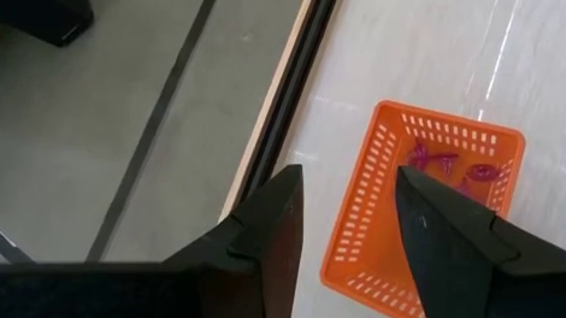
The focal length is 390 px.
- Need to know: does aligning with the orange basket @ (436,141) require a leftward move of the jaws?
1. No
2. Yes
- 1.
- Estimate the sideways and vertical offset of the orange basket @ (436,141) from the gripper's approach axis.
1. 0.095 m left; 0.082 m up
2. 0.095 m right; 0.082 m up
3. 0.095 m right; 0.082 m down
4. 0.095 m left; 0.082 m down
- 3.
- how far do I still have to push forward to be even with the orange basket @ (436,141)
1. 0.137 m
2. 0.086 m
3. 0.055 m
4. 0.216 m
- 4.
